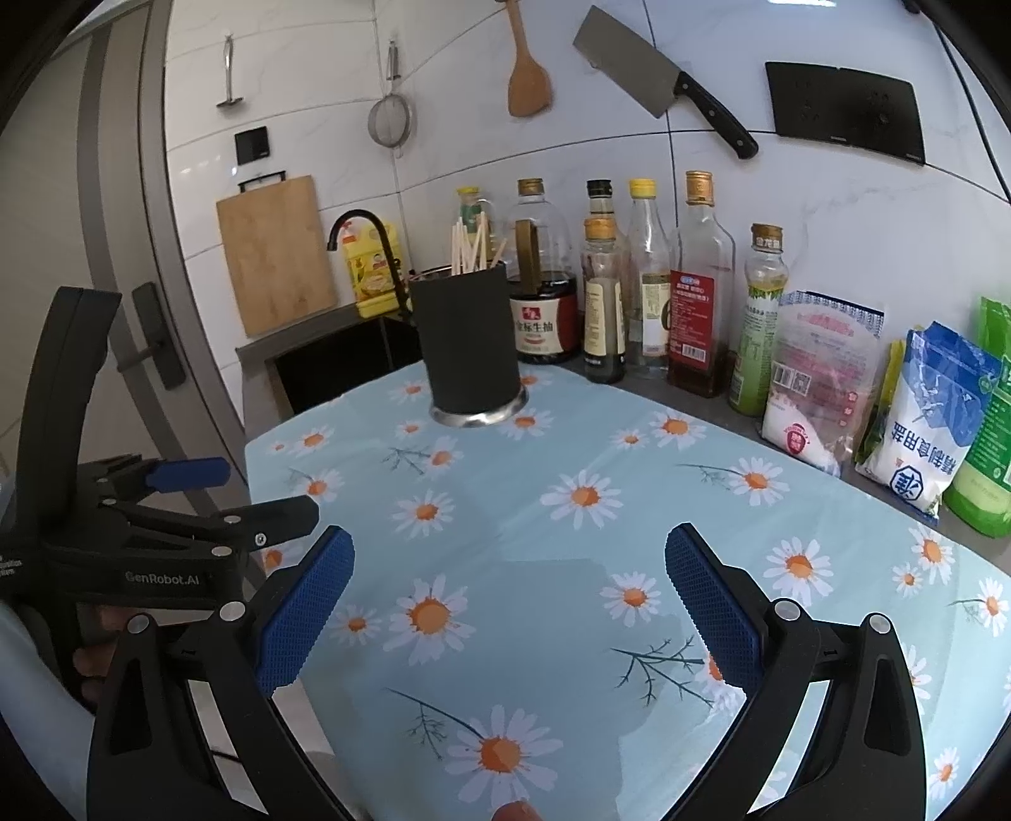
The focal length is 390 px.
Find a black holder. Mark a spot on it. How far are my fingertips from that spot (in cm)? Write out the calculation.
Where the fingertips would meet: at (508, 527), depth ≈ 12.9 cm
Black holder: at (461, 314), depth ≈ 37.4 cm
Forward = object depth − fingertip depth = 37.4 − 12.9 = 24.5 cm
Right of the fingertips ≈ -4.4 cm
Down from the fingertips ≈ -14.0 cm
Distance = √(forward² + right² + down²) = √(24.5² + (-4.4)² + (-14.0)²) = 28.6 cm
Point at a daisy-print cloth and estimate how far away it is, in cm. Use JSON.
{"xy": [510, 645], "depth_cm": 20.9}
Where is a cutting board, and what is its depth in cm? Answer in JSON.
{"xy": [272, 232], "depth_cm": 73.4}
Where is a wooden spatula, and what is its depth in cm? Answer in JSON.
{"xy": [524, 89], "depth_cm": 44.5}
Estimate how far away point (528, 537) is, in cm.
28.4
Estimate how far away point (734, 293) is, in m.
0.36
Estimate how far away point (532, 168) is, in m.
0.54
